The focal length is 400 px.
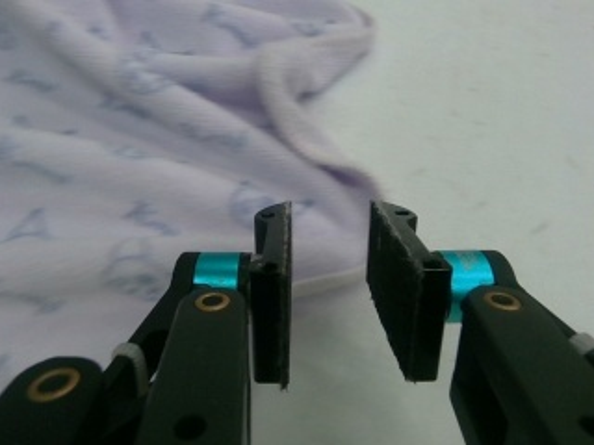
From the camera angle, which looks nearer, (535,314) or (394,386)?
(535,314)

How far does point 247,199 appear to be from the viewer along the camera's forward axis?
12.2 cm

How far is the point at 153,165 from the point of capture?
0.417 ft

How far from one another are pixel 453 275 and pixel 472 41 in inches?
7.50

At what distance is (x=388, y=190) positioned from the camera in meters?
0.159

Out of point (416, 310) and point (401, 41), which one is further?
point (401, 41)

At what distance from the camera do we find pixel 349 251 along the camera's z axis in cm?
11.9

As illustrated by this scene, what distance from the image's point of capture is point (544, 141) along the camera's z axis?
0.584 ft

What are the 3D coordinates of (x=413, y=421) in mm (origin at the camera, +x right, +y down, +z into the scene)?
(33, 56, 114)

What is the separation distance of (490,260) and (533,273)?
7.8 centimetres

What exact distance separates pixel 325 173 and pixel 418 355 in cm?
7.7

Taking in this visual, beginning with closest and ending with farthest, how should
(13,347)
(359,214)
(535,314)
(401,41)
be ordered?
(535,314) → (13,347) → (359,214) → (401,41)

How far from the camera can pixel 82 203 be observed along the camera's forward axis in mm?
123

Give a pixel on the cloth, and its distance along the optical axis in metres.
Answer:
(82, 139), 0.138 metres

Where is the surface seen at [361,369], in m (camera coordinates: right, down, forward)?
(0.019, 0.044, 0.121)

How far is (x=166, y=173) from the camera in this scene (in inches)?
4.94

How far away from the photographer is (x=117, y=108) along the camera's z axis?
0.491 feet

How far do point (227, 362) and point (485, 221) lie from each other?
5.03 inches
